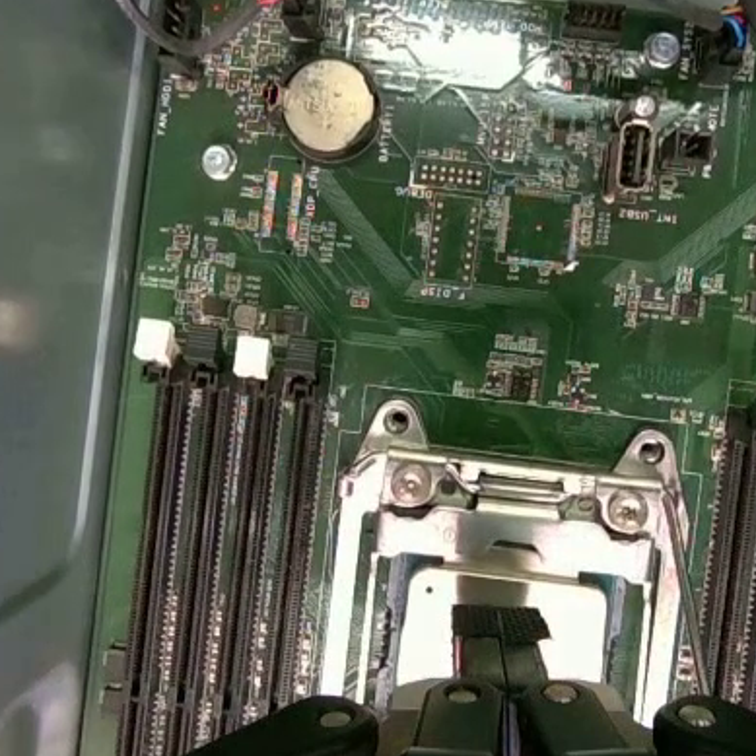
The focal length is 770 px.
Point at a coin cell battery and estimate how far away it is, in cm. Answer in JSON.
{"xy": [329, 103], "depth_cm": 16.5}
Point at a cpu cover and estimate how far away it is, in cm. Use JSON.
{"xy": [498, 490], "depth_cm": 16.4}
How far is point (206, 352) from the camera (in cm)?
15.3
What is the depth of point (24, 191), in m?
0.132
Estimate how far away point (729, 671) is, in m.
0.165
